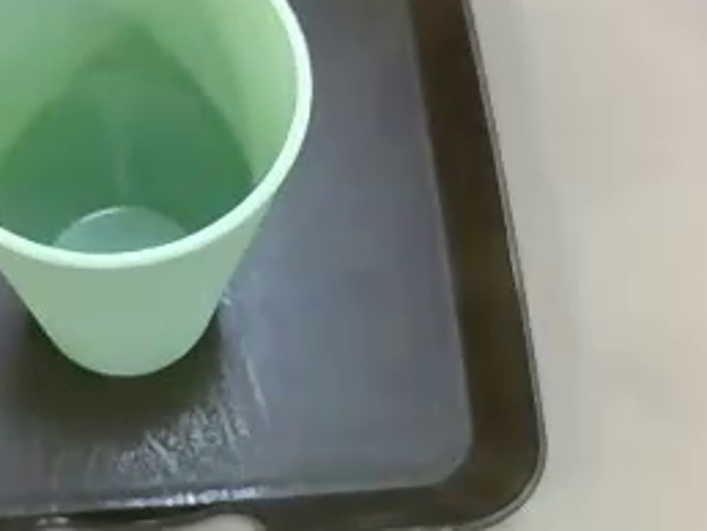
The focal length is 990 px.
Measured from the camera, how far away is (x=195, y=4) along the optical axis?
241 millimetres

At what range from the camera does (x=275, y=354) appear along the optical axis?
36.0 centimetres

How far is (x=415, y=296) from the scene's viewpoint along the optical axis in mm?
378

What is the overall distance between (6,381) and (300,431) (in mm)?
107

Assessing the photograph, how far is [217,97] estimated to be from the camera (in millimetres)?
272

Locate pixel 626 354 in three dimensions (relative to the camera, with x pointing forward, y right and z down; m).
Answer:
(0.395, 0.111, 0.034)

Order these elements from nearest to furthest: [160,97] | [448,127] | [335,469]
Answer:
[160,97] → [335,469] → [448,127]

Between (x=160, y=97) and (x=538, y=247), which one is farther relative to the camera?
(x=538, y=247)

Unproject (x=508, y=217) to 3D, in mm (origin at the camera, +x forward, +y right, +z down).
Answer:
(369, 58, -18)

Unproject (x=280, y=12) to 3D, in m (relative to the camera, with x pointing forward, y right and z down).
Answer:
(0.218, -0.015, -0.057)

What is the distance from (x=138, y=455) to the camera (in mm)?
339

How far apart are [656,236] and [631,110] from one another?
6.0cm

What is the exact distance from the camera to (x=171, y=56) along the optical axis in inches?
10.53

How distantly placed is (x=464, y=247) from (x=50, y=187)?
157mm

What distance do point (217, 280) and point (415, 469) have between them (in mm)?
143

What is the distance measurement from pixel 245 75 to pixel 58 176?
0.323ft

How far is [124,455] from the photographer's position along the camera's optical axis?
33.8 centimetres

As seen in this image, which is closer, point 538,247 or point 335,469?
point 335,469

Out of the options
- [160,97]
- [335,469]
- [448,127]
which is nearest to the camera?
[160,97]

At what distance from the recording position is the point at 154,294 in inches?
8.83

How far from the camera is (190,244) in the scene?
0.197m

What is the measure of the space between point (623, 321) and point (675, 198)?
0.066 meters
